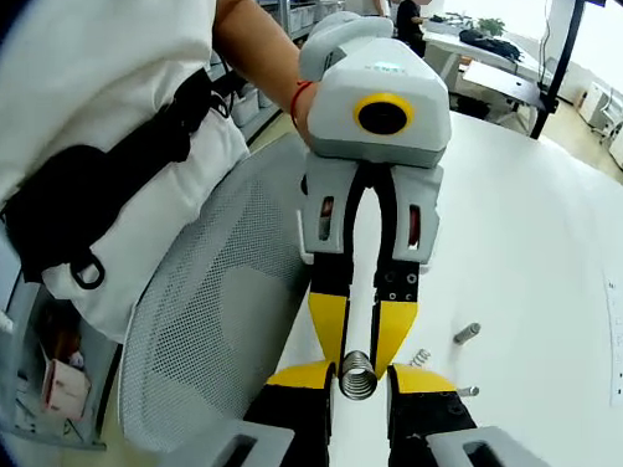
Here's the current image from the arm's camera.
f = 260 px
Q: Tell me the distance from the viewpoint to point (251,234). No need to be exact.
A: Roughly 35 centimetres
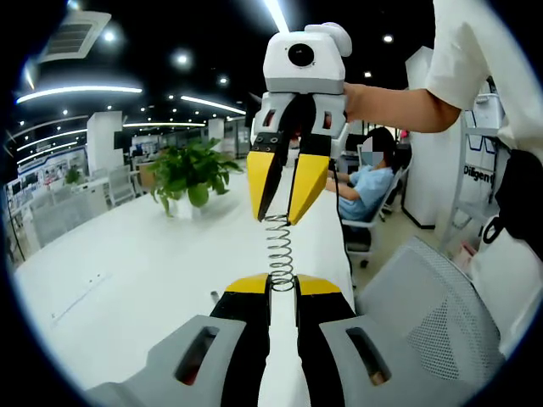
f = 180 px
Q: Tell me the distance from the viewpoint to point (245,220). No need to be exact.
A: Roughly 64 centimetres
